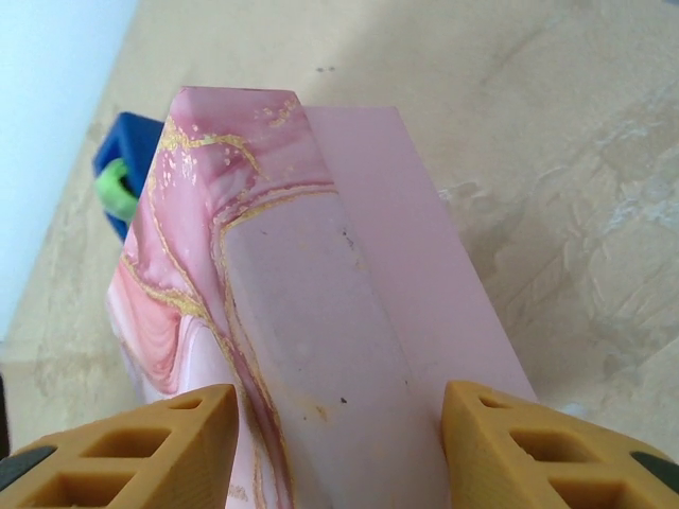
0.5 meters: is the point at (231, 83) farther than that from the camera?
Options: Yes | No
No
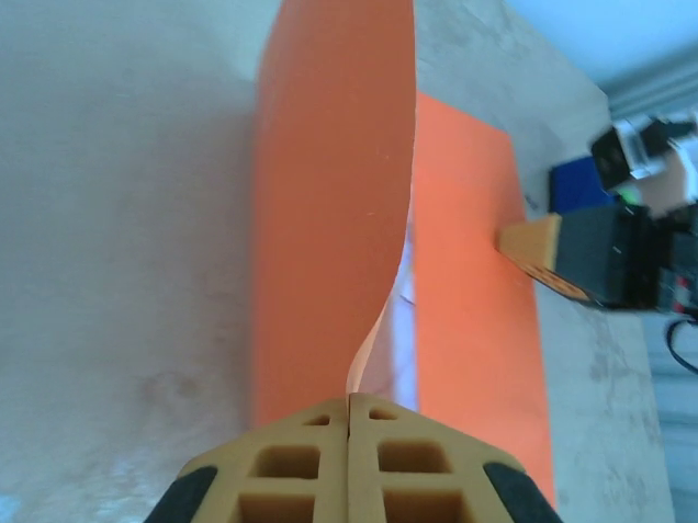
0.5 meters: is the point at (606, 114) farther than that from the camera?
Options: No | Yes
Yes
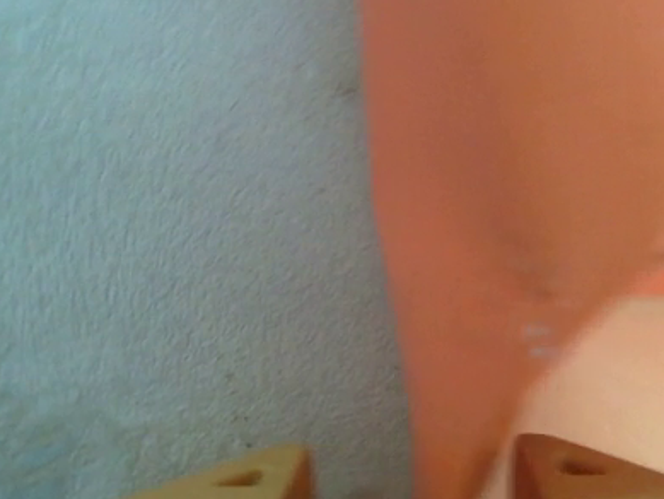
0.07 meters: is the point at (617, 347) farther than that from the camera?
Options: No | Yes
Yes
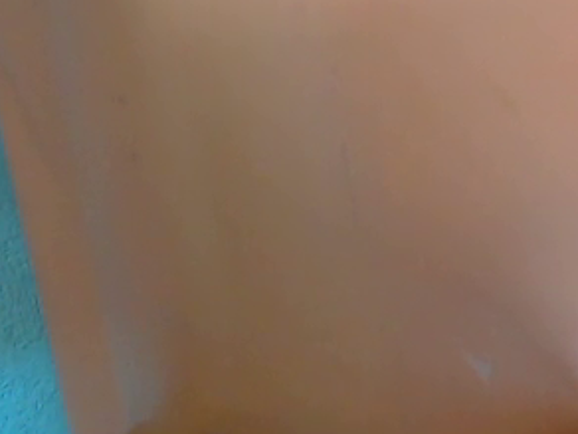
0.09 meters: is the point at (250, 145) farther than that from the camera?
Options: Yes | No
No
